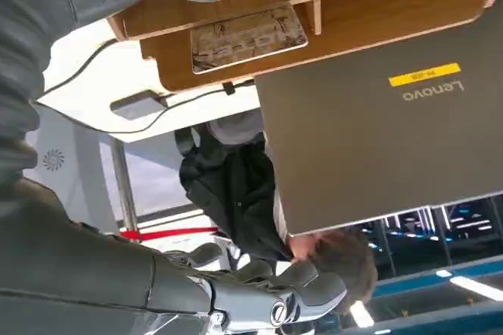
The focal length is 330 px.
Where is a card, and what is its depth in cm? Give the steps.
Position in the image: (245, 36)
Endpoints: (189, 53), (300, 24)
Size in pixels = √((300 - 189)² + (53 - 24)²) = 115 px
True size ≈ 5.5 cm
Depth = focal length × true size / size in pixels = 330 × 5.5 / 115 = 15.8 cm
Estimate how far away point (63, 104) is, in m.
0.47
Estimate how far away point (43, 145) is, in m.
1.37
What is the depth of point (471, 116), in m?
0.32
